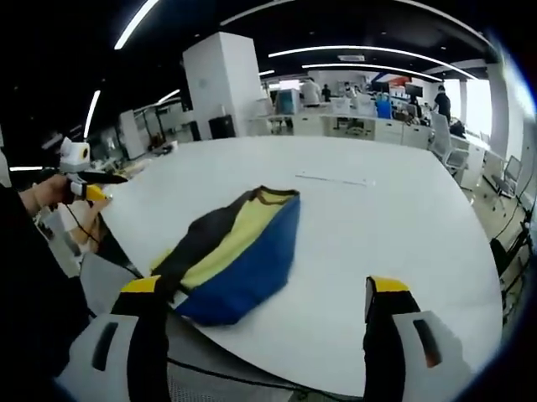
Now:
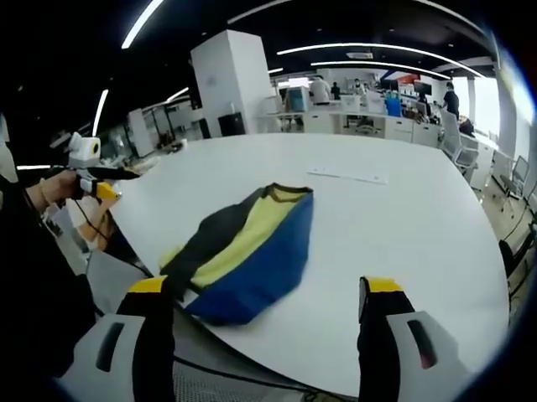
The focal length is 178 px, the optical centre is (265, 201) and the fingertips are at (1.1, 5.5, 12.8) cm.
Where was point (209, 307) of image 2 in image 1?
[198, 307]
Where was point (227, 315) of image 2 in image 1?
[215, 315]
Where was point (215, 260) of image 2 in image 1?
[204, 262]
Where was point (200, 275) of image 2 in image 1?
[190, 276]
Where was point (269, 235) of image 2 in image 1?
[256, 237]
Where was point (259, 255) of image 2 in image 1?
[247, 257]
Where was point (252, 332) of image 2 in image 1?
[241, 332]
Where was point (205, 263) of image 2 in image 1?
[195, 264]
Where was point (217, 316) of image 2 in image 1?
[206, 317]
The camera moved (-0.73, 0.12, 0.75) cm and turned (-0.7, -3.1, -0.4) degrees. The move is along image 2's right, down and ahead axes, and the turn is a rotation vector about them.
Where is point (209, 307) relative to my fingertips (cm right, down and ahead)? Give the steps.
In image 1: (198, 307)
Lens distortion: too large to triangulate
Estimated depth ≈ 23.3 cm
Right of the camera ≈ -8.7 cm
Down from the camera ≈ 16.6 cm
From the fingertips = (right, down, depth) - fingertips = (-8.7, 16.6, 23.3) - (1.1, 5.5, 12.8) = (-9.8, 11.1, 10.5) cm
Between the fingers? no
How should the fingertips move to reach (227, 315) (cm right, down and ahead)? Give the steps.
In image 1: (215, 315)
Lens distortion: too large to triangulate
Estimated depth ≈ 22.3 cm
Right of the camera ≈ -5.6 cm
Down from the camera ≈ 17.1 cm
From the fingertips = (right, down, depth) - fingertips = (-5.6, 17.1, 22.3) - (1.1, 5.5, 12.8) = (-6.7, 11.6, 9.5) cm
Between the fingers? no
